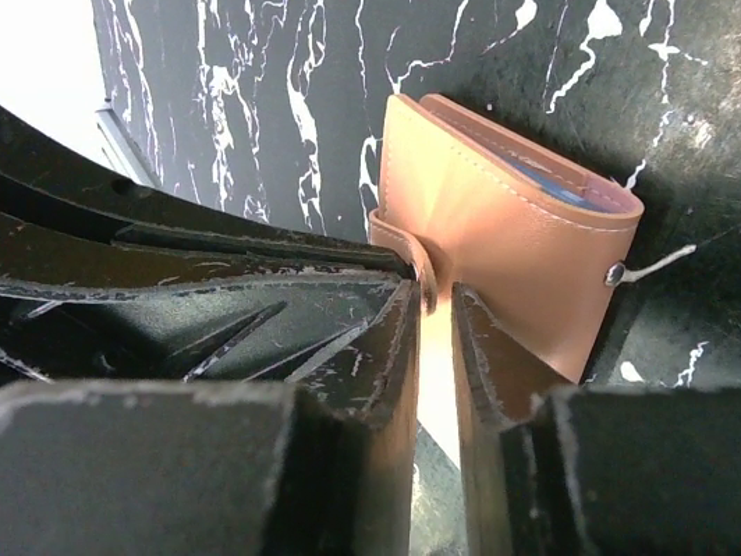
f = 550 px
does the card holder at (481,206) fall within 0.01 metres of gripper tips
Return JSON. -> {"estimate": false}
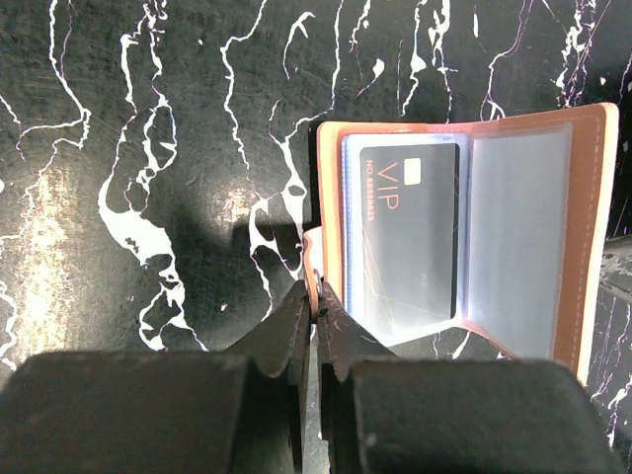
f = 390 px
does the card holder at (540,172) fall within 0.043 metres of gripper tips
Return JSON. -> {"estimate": false}
